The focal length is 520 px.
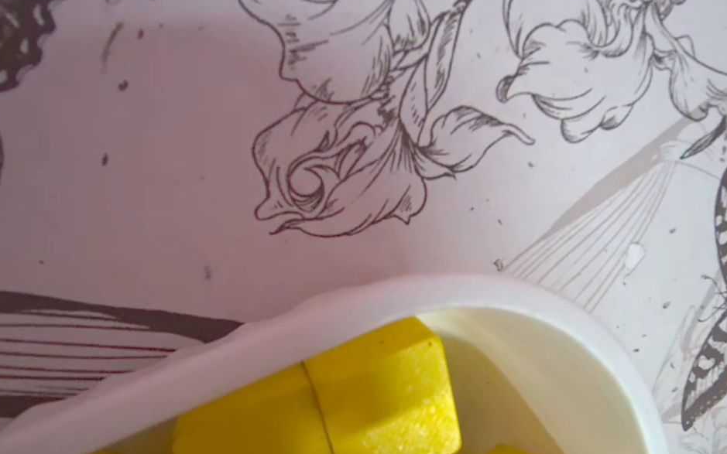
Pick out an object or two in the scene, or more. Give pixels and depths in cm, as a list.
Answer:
- yellow blocks [386, 408]: 11.2 cm

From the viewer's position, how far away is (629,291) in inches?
6.68

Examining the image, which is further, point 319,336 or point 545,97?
point 545,97

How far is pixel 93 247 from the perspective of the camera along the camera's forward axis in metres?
0.130

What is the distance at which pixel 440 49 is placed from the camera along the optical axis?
0.150 meters

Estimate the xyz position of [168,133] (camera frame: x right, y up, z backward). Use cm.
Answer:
(-4.6, 2.0, -13.4)

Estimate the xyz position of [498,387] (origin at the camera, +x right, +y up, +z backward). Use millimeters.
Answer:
(38, -43, -140)

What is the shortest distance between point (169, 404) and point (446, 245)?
97 mm

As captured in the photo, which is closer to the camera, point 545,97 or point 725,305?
point 545,97

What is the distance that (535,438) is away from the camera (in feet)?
0.426

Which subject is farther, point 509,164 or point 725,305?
point 725,305

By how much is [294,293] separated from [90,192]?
0.052 meters

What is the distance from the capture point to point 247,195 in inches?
5.45

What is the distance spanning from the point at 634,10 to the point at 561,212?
0.066 metres

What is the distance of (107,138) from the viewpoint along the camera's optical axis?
0.131m

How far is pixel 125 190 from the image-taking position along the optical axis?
0.132 m

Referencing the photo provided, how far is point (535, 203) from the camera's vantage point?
159mm

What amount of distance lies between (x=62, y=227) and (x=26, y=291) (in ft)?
0.051
